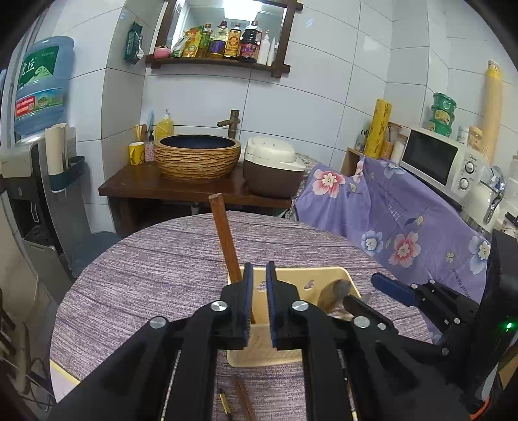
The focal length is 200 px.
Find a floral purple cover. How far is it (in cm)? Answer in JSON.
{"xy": [405, 224], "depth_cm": 67.1}
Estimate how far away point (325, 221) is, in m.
0.744
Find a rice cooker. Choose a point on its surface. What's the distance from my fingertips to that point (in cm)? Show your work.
Where the fingertips would meet: at (259, 269), depth: about 13.1 cm
Rice cooker: at (272, 168), depth: about 64.4 cm
Forward = object depth - fingertip depth = 64.4 - 13.1 = 51.3 cm
Right of the fingertips: about 4.1 cm
Down from the fingertips: about -19.8 cm
Distance = sqrt(forward^2 + right^2 + down^2) = sqrt(51.3^2 + 4.1^2 + (-19.8)^2) = 55.1 cm
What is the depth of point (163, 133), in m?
0.877
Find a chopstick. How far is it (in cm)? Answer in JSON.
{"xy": [224, 235], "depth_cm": 16.6}
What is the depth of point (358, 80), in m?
0.904
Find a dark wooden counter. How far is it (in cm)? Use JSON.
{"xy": [168, 191], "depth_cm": 65.4}
